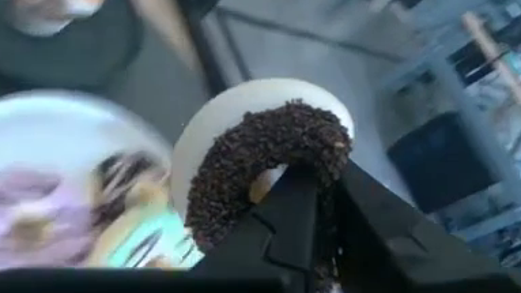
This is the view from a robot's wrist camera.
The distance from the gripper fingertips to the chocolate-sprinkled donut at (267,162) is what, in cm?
1.5 centimetres.
